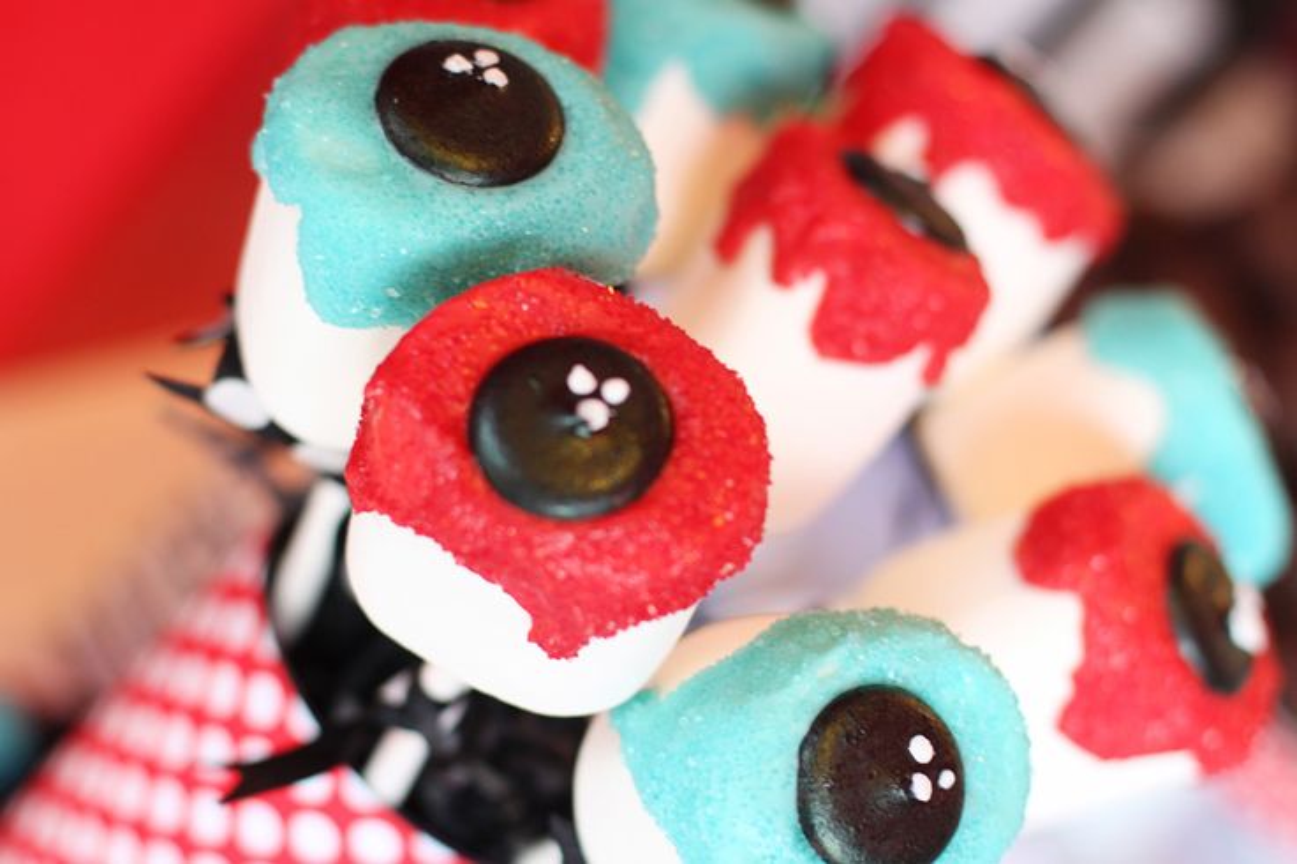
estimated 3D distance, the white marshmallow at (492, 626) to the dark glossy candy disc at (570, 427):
19 mm
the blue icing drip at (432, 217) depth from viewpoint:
165 mm
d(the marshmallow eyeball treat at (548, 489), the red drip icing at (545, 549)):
4 mm
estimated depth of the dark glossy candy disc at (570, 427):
153 mm
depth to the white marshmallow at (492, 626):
162 mm
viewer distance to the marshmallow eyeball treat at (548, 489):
153 mm
